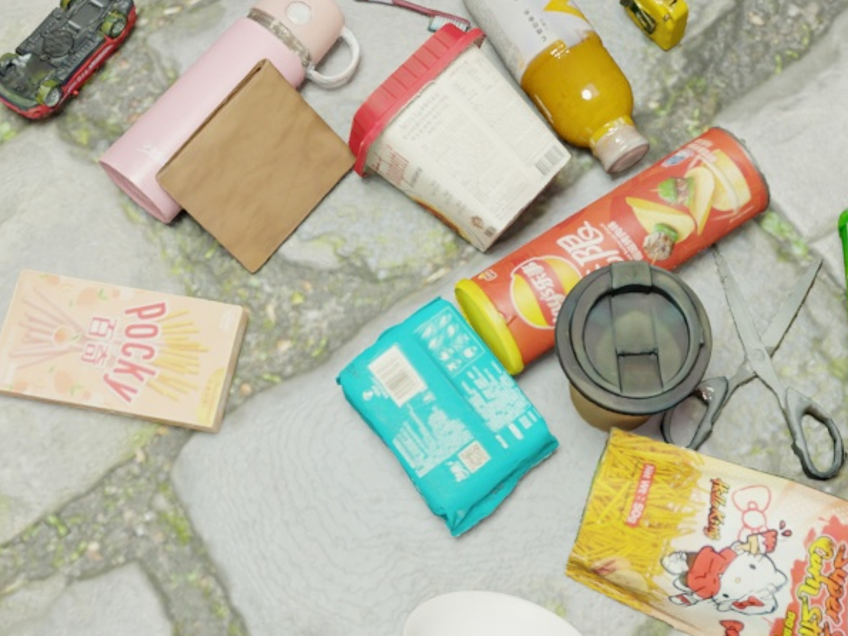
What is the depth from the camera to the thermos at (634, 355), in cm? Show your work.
Edge pixels: (633, 261), (633, 429)
Real size across the view ≈ 10.4 cm
Size in pixels = 429 - 261 = 168 px
Focal length ≈ 1310 px
Distance from the camera = focal length × real size / size in pixels = 1310 × 10.4 / 168 = 81.1 cm
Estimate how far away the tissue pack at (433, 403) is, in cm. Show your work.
Edge pixels: (386, 329), (511, 493)
Real size across the view ≈ 13.3 cm
Size in pixels = √((511 - 386)² + (493 - 329)²) = 206 px
Distance from the camera = focal length × real size / size in pixels = 1310 × 13.3 / 206 = 84.6 cm
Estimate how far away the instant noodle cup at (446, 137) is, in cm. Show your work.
Edge pixels: (390, 74), (526, 208)
Real size across the view ≈ 13.1 cm
Size in pixels = √((526 - 390)² + (208 - 74)²) = 191 px
Distance from the camera = focal length × real size / size in pixels = 1310 × 13.1 / 191 = 89.8 cm
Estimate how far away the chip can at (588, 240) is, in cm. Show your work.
Edge pixels: (478, 334), (749, 155)
Real size across the view ≈ 21.9 cm
Size in pixels = √((749 - 478)² + (334 - 155)²) = 325 px
Distance from the camera = focal length × real size / size in pixels = 1310 × 21.9 / 325 = 88.3 cm
